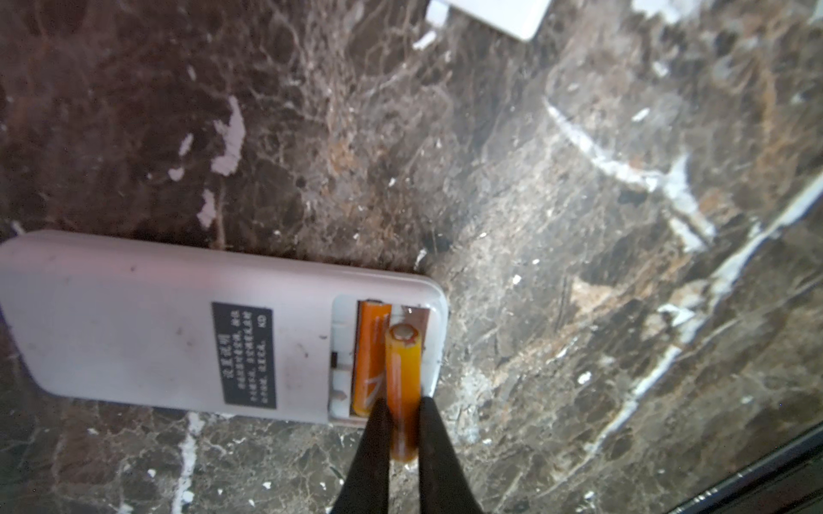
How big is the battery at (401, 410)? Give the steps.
True size ≈ 4.3 cm
Edges: (401, 462), (403, 323)
Apparent size = √((403 - 401)² + (462 - 323)²) = 139 px
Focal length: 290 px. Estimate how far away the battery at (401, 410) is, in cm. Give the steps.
Distance = focal length × true size / apparent size = 290 × 4.3 / 139 = 9.0 cm
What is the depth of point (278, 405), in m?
0.10
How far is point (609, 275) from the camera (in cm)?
9.9
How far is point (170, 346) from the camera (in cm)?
8.8
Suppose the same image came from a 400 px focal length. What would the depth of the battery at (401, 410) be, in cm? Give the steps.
Distance = focal length × true size / apparent size = 400 × 4.3 / 139 = 12.4 cm
